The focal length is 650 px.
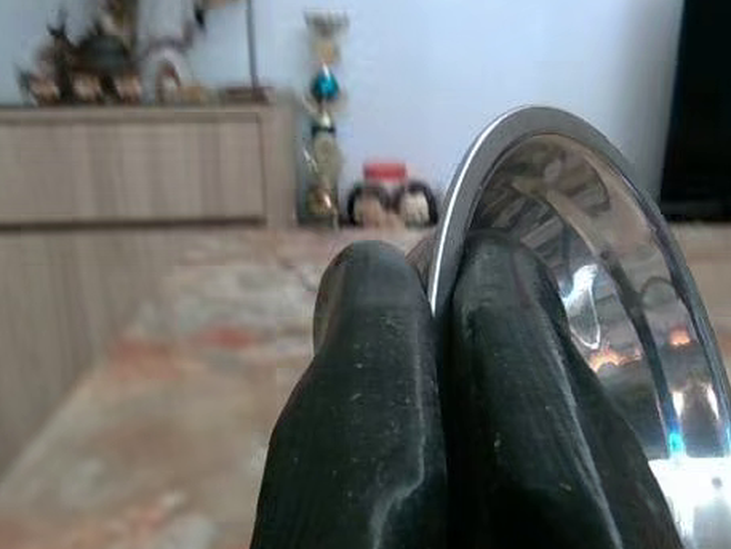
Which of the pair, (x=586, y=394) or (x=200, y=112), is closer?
(x=586, y=394)

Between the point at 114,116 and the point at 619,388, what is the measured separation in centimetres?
88.2

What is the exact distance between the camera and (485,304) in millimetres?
78

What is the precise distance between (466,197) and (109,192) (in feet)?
3.110

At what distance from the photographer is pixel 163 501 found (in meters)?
0.351

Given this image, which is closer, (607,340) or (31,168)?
(607,340)

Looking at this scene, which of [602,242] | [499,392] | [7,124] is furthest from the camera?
[7,124]

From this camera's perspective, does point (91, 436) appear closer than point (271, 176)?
Yes

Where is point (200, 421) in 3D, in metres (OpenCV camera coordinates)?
(-0.106, 0.094, 0.427)

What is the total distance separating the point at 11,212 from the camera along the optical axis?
0.963 metres

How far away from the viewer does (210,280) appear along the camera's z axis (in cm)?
69.7

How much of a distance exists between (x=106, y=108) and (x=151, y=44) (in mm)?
314

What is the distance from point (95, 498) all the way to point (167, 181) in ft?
2.190

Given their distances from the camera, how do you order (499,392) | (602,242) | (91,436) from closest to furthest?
(499,392), (602,242), (91,436)

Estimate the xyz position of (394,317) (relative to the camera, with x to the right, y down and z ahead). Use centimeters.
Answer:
(0.3, 0.5, 7.4)

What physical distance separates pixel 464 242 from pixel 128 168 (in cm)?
93.4

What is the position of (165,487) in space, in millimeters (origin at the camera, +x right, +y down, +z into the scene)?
(-108, 115, 363)

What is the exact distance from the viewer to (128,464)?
1.258 ft

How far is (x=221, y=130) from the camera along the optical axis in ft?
3.066

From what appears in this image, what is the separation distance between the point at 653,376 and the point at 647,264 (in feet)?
0.119

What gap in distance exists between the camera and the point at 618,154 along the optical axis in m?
0.169

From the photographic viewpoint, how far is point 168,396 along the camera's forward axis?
460 mm

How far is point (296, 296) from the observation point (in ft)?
2.135
